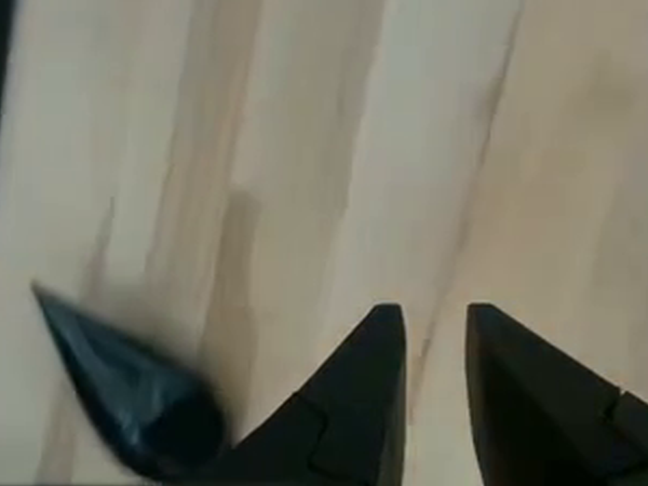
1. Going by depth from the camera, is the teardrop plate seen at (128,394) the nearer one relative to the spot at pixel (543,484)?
No.
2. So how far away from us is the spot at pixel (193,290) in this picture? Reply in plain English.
The depth is 27.2 cm.
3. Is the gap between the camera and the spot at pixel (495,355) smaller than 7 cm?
No.
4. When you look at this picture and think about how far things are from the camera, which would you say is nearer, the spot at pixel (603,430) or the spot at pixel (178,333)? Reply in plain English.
The closer one is the spot at pixel (603,430).
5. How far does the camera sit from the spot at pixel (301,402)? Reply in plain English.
Estimated at 7.3 cm.
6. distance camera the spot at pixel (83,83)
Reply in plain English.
27.2 cm from the camera.
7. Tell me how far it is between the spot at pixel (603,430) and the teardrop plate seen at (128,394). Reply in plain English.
roughly 22.7 cm
